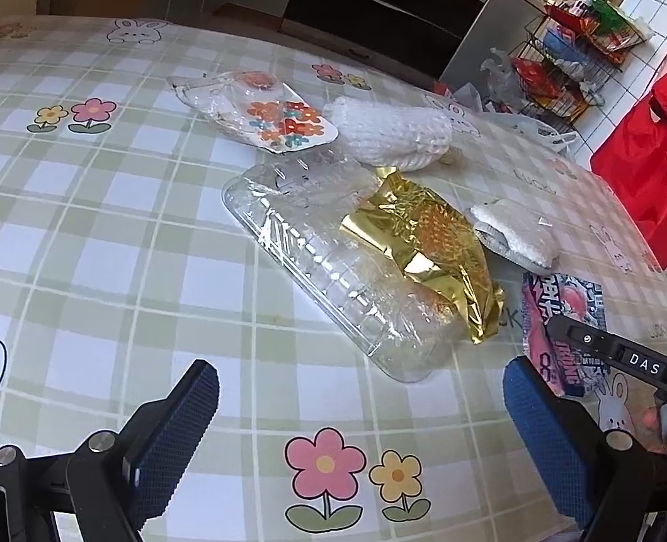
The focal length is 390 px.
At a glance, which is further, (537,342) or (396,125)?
(396,125)

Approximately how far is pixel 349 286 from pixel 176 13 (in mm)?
1473

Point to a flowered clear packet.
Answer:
[267, 111]

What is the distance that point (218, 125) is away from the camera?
27.9 cm

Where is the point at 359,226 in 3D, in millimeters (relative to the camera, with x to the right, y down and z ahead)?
(15, -25, 218)

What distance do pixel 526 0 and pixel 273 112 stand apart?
1925 mm

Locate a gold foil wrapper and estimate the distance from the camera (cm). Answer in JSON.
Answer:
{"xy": [424, 244], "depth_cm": 22.8}

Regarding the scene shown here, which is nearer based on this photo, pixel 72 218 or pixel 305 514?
pixel 305 514

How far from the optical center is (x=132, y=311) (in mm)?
188

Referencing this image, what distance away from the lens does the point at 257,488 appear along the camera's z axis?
15.9cm

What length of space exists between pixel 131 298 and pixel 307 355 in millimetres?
103

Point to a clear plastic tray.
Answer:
(322, 263)

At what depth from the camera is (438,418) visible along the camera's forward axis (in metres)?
0.21

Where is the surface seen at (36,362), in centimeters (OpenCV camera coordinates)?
(-15.0, 4.7, 14.9)

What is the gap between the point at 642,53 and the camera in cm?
98.2

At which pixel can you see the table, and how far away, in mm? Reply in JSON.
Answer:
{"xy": [46, 244], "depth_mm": 186}

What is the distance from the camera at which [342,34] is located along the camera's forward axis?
5.834 ft

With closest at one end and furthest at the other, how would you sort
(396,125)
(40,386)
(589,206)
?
(40,386) → (396,125) → (589,206)

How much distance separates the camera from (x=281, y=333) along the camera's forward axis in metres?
0.21

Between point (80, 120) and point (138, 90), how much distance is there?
70 mm

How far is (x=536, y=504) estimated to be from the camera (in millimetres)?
195
